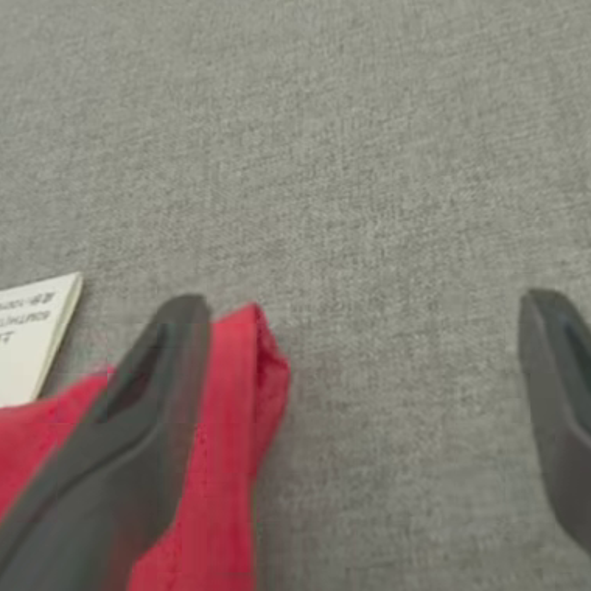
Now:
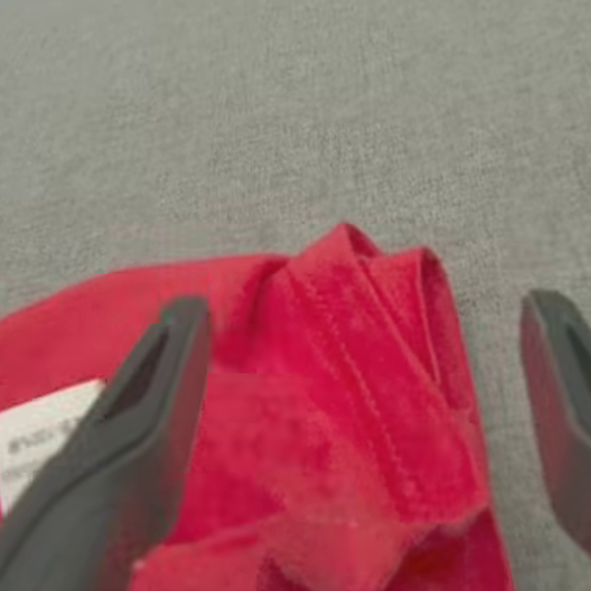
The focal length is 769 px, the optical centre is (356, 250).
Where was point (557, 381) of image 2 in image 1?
on the gripper
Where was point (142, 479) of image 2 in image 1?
on the gripper
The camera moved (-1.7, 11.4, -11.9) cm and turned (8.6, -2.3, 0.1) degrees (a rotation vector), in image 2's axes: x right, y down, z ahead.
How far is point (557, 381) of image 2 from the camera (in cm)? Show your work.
Same point in image 1: it moves with the camera, so can't triangulate
Estimated depth ~ 8.8 cm
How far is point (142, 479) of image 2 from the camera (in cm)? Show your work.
Same point in image 1: it moves with the camera, so can't triangulate
Estimated depth ~ 8.0 cm
